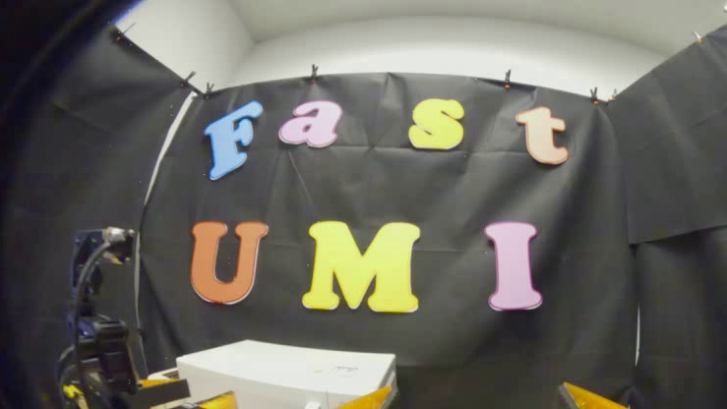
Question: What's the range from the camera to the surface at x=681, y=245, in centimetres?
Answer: 51.7 cm

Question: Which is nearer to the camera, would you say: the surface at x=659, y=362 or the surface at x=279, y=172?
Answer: the surface at x=659, y=362

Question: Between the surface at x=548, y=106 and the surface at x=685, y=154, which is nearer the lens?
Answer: the surface at x=685, y=154

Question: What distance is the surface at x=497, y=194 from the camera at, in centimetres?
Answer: 92.6 cm

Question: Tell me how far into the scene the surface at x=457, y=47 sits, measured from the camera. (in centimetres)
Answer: 132.9 cm

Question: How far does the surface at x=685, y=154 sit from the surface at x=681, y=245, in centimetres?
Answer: 31.6 cm

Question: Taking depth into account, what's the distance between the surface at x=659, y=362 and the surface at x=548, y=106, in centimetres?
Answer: 112.0 cm

